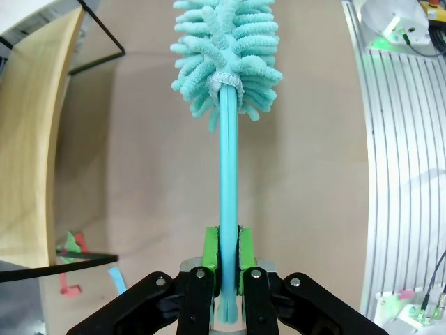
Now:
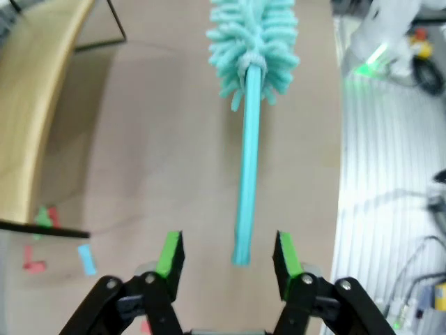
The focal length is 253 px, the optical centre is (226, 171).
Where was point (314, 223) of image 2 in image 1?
[344, 223]
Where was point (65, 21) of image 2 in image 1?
[54, 51]
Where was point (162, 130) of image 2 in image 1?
[174, 143]
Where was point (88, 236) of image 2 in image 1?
[116, 258]
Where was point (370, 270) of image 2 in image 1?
[408, 258]
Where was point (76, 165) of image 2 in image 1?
[95, 189]
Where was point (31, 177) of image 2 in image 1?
[45, 219]
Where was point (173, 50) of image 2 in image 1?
[174, 55]
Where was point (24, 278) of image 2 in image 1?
[61, 303]
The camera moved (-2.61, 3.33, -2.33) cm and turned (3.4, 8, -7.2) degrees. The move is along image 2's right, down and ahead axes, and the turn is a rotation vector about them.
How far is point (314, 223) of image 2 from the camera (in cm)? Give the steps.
Match in image 1: (344, 223)
Lens distortion: too large to triangulate
Estimated depth: about 38.0 cm
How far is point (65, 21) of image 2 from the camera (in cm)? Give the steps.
Match in image 1: (54, 51)
Lens distortion: too large to triangulate
Estimated depth: about 28.7 cm
